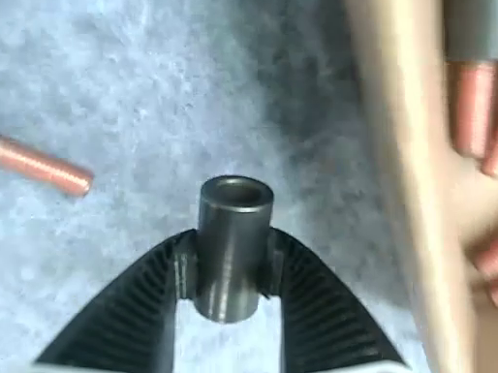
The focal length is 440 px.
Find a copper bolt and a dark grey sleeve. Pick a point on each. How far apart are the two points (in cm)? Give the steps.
Copper bolt: at (17, 159), depth ≈ 13.2 cm
Dark grey sleeve: at (234, 214), depth ≈ 10.0 cm
Gap across the image ≈ 6.8 cm
Depth gap = 13.2 − 10.0 = 3.2 cm
Total distance = √(gap across the image² + depth gap²) = √(6.8² + 3.2²) = 7.5 cm
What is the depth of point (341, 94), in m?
0.125
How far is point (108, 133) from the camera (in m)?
0.134
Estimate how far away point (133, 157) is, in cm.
13.8
